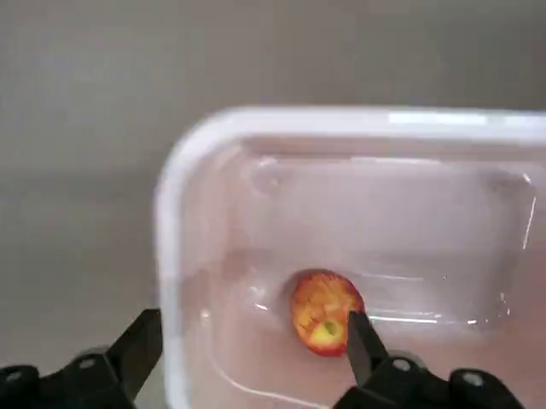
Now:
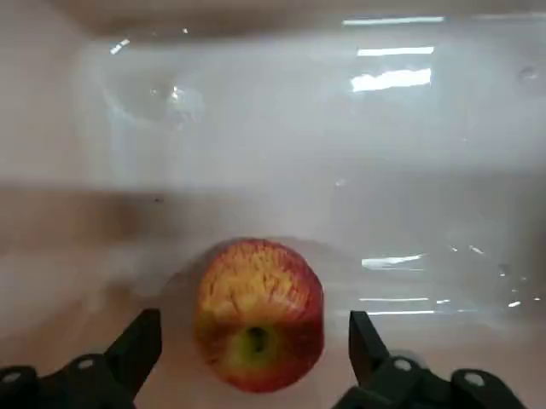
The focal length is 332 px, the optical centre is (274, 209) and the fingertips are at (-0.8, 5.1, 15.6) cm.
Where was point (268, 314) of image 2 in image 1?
[337, 315]
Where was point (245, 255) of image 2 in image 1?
[325, 282]
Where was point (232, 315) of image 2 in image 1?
[321, 315]
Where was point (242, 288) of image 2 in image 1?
[327, 301]
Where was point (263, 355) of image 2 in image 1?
[333, 337]
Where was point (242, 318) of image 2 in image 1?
[326, 317]
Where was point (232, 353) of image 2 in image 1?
[317, 335]
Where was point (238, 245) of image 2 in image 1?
[319, 276]
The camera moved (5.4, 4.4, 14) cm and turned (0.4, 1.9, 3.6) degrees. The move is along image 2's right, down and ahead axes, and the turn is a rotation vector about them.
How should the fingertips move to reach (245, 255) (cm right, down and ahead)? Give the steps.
Same point in image 1: (325, 282)
Lens distortion: small
Without the rotation = (325, 282) rotated by (-0.4, -1.9, -3.6) degrees = (318, 281)
Shift in x = 318 - 245 = 73 px
Pixels from centre = 318 - 274 = 44 px
Depth = (focal length * move right - pixels from centre * move ahead) / shift = (332 * 5.4 - 44 * 14) / 73 = (1792.8 - 616) / 73 = 1176.8 / 73 = 16.1 cm
Right of the camera = (x - centre x) * depth / focal length = (245 - 274) * 16.1 / 332 = -1.4 cm
Down from the camera = (y - centre y) * depth / focal length = (255 - 209) * 16.1 / 332 = 2.2 cm
Offset = (right, down, depth) - fingertips = (-1.4, 2.2, 16.1) - (-0.8, 5.1, 15.6) = (-0.6, -2.9, 0.5) cm
If I closed now, would that point be between the fingertips? no
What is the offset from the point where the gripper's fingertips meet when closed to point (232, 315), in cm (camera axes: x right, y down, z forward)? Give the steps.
Same point in image 1: (321, 315)
Lens distortion: small
Without the rotation = (321, 315) rotated by (-0.4, -1.9, -3.6) degrees = (317, 314)
Shift in x = 317 - 232 = 85 px
Pixels from centre = 317 - 274 = 43 px
Depth = (focal length * move right - pixels from centre * move ahead) / shift = (332 * 5.4 - 43 * 14) / 85 = (1792.8 - 602) / 85 = 1190.8 / 85 = 14.0 cm
Right of the camera = (x - centre x) * depth / focal length = (232 - 274) * 14.0 / 332 = -1.8 cm
Down from the camera = (y - centre y) * depth / focal length = (315 - 209) * 14.0 / 332 = 4.5 cm
Offset = (right, down, depth) - fingertips = (-1.8, 4.5, 14.0) - (-0.8, 5.1, 15.6) = (-1.0, -0.6, -1.6) cm
If I closed now, would that point be between the fingertips? yes
